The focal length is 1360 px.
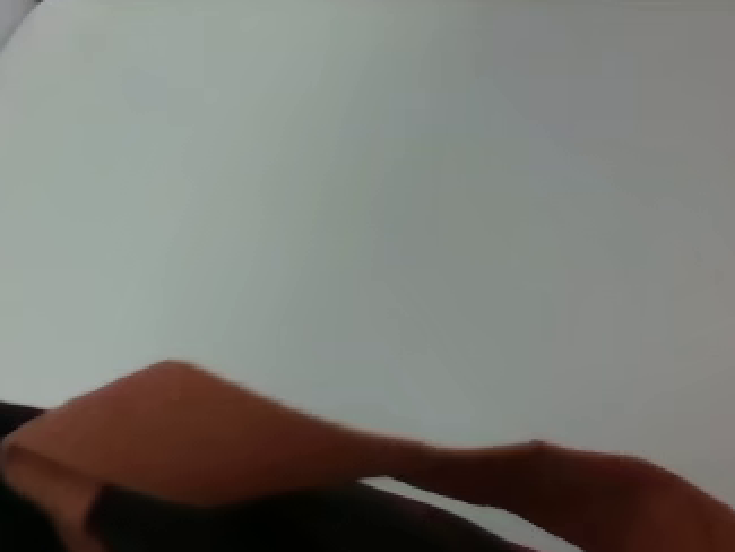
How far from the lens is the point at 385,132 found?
586 mm

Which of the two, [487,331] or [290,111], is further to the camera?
[290,111]

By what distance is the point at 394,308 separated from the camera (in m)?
0.52

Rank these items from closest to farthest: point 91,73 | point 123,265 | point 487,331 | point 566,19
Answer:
point 487,331 → point 566,19 → point 123,265 → point 91,73

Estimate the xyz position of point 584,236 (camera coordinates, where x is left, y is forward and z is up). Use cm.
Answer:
(-7.6, 49.1, 1.4)

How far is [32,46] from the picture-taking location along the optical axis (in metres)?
0.83

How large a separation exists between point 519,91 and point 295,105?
0.409 ft

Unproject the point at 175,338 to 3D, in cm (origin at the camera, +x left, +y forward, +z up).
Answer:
(8.3, 58.8, -2.7)

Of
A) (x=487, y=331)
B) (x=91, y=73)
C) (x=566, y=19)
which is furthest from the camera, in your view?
(x=91, y=73)

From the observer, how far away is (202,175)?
646 mm

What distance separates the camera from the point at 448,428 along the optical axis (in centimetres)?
47.7

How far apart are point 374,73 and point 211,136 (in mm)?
95

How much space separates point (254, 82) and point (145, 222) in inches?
3.43

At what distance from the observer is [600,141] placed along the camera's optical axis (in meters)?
0.51

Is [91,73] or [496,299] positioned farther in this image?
[91,73]

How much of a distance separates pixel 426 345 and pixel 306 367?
0.179 feet

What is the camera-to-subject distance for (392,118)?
0.59 m

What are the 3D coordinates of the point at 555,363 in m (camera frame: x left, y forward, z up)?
(-0.062, 0.467, -0.029)

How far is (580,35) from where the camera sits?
1.807 feet

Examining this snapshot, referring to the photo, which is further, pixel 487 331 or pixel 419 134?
pixel 419 134

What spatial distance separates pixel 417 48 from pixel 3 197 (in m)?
0.27

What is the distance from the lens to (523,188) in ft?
1.71

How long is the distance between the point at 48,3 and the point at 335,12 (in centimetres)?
27.1
